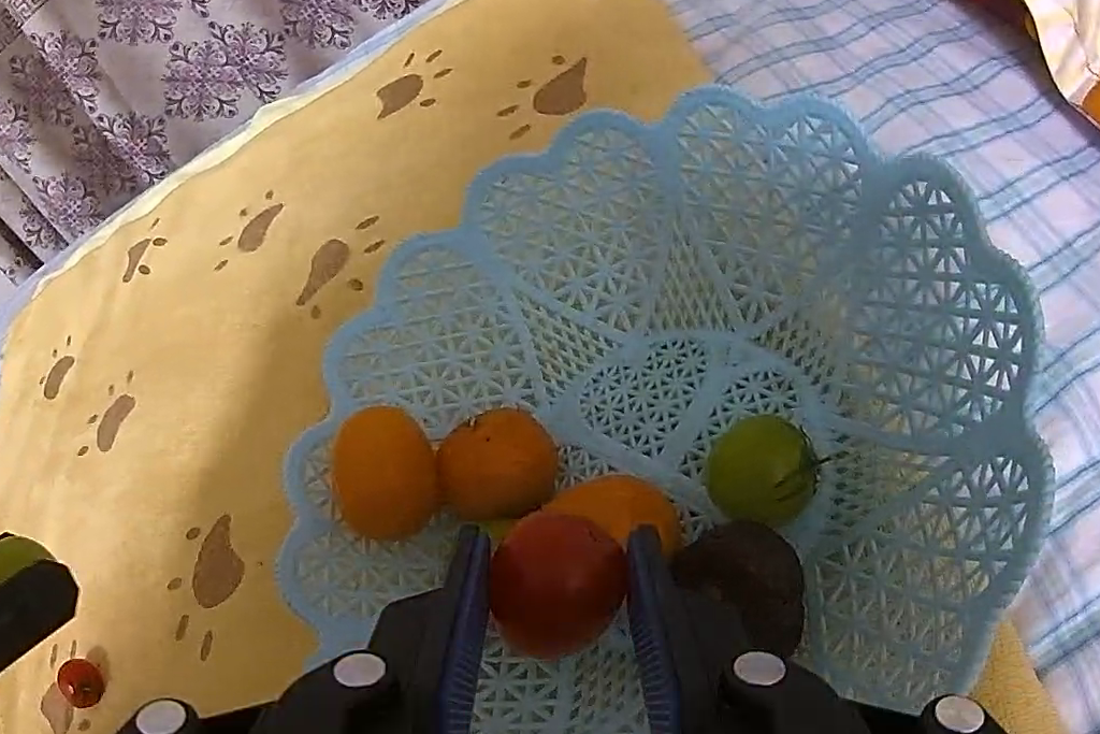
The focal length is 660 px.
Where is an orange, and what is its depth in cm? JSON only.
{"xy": [384, 459], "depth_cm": 19.1}
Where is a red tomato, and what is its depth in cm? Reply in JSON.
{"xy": [556, 576], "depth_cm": 11.6}
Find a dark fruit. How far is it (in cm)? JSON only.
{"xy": [748, 566], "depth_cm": 14.2}
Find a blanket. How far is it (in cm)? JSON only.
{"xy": [162, 368], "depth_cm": 37.2}
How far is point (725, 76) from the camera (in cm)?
28.9
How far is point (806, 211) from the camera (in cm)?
18.0
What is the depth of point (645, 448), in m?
0.203
